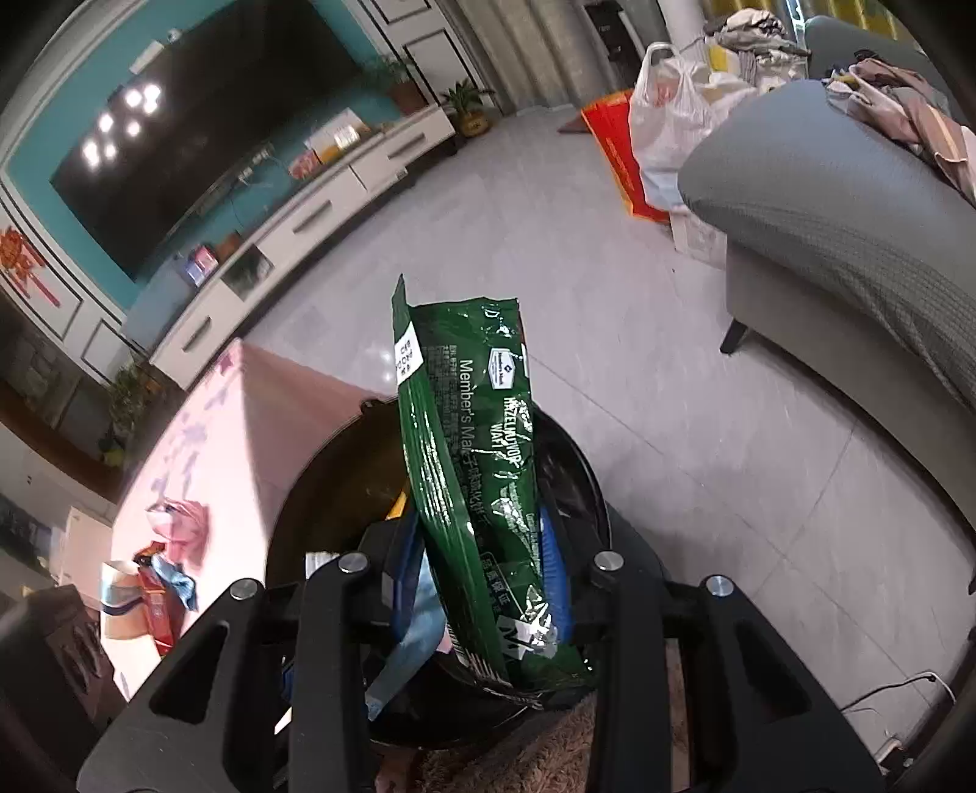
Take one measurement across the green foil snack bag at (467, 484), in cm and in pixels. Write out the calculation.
Real span ≈ 3.4 cm
Endpoints: (413, 495), (534, 472)
Apparent span = √((534 - 413)² + (495 - 472)²) = 123 px
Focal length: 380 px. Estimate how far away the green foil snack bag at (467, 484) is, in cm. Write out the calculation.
Distance = focal length × real span / apparent span = 380 × 3.4 / 123 = 10.5 cm
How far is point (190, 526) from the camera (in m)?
0.27
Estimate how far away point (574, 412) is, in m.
0.67
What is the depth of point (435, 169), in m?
1.76
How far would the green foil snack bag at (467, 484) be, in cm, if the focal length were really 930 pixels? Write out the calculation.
Distance = focal length × real span / apparent span = 930 × 3.4 / 123 = 25.7 cm
